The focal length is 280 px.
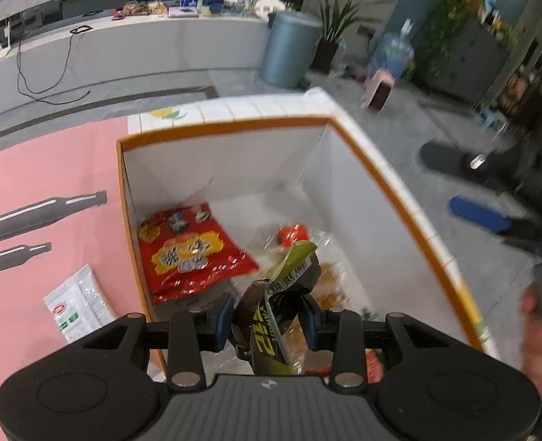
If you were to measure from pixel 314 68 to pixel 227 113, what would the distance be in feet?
4.850

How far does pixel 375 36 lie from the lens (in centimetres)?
173.7

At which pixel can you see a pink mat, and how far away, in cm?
(45, 178), 27.4 cm

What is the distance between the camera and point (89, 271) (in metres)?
0.225

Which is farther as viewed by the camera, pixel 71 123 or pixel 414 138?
pixel 414 138

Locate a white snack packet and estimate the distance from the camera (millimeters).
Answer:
(78, 308), 201 millimeters

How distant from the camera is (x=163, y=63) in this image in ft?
3.837

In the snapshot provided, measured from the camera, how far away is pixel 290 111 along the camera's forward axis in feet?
1.545

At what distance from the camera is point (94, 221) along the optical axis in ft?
0.857

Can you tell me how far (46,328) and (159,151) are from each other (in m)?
0.202

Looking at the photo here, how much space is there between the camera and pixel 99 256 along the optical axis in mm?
242

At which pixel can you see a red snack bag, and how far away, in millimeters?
[189, 256], 219 millimeters

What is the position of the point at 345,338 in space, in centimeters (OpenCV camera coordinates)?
(2.4, 3.7, 8.1)

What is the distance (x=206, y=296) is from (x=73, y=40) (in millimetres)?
1370

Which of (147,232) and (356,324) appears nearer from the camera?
(356,324)

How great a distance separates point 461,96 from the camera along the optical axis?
7.253 ft

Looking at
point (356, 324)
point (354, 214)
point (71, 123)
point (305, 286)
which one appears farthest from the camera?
point (71, 123)

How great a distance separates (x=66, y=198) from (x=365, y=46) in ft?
7.510

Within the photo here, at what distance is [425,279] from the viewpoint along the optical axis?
211 millimetres

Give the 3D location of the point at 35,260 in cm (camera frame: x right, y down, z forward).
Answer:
(-25.3, 4.0, 21.5)
